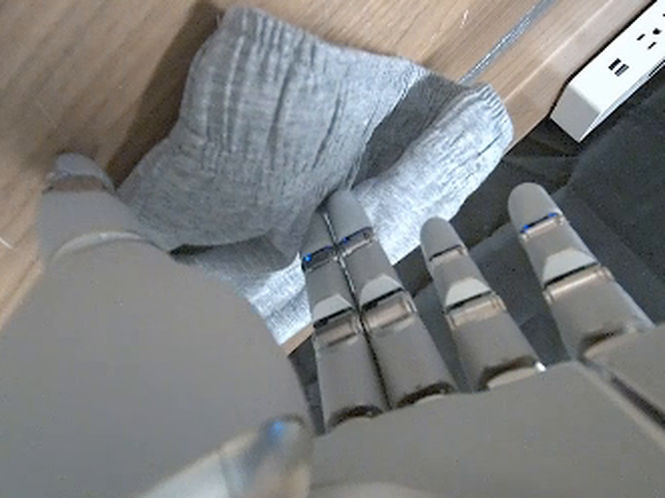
The camera's distance to point (603,73) comes out to 48.6 centimetres.
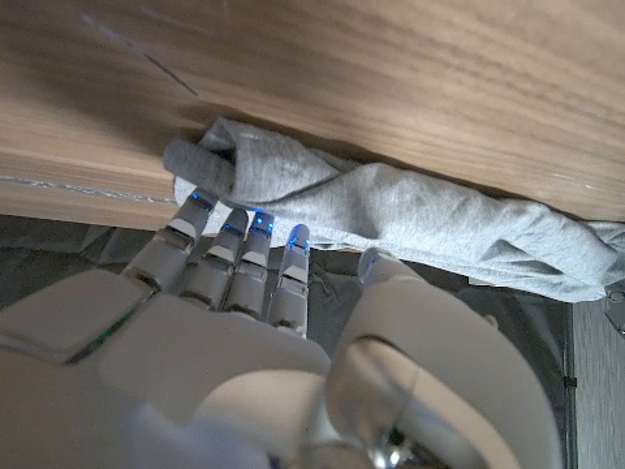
The camera's distance to point (460,171) comes out to 16.6 centimetres.
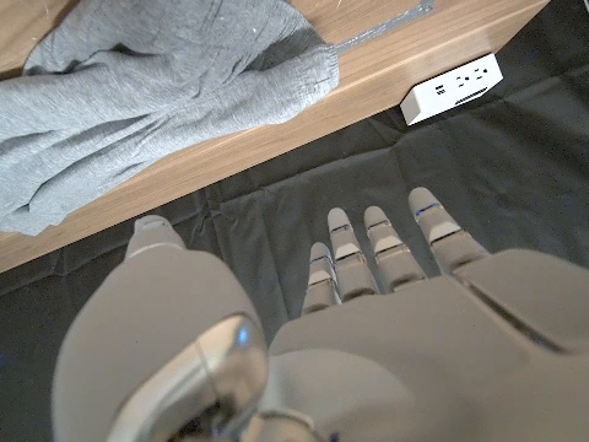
The camera's distance to point (399,111) comes out to 57.8 centimetres.
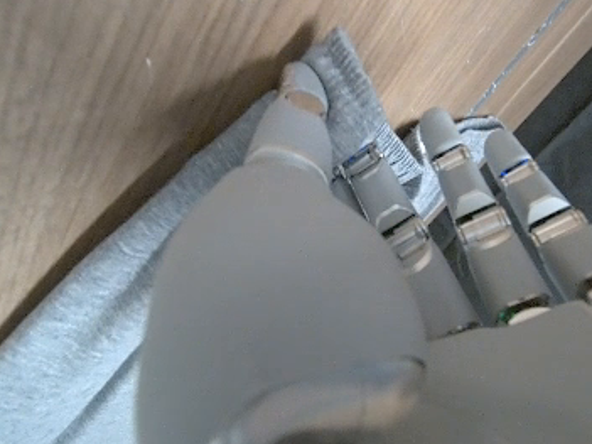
The camera's distance to point (16,53) comes out to 9.8 centimetres.
